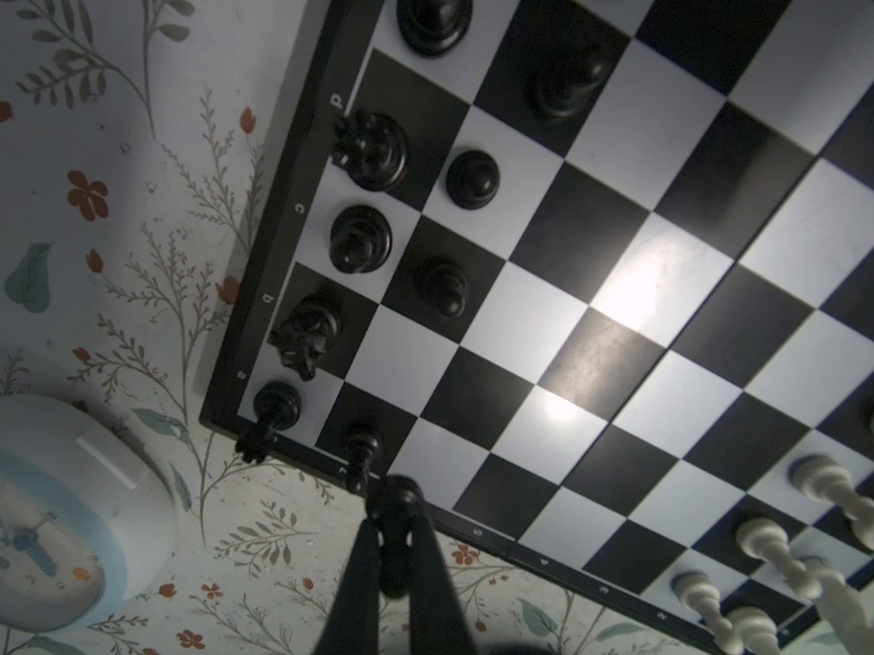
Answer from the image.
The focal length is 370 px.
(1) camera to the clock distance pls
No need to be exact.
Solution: I'd estimate 0.15m.
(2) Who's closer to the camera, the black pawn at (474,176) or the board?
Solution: The black pawn is nearer the lens.
